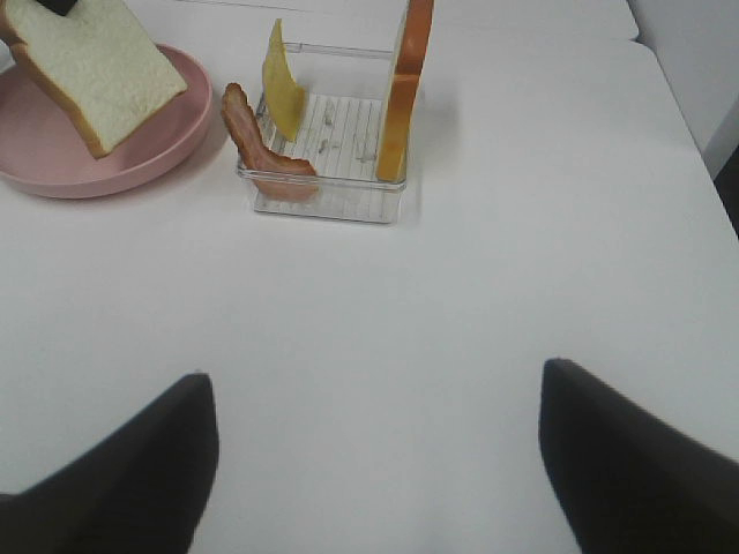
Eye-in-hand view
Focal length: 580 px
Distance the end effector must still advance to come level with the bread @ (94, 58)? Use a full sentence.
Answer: In the gripper's forward direction, the gap from the tips to the bread @ (94, 58) measures 0.372 metres.
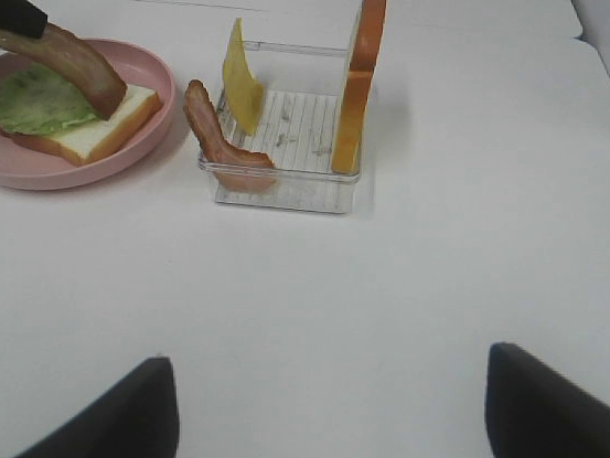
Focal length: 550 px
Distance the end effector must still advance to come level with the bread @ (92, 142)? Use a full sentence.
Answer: In the gripper's forward direction, the gap from the tips to the bread @ (92, 142) measures 0.383 metres.
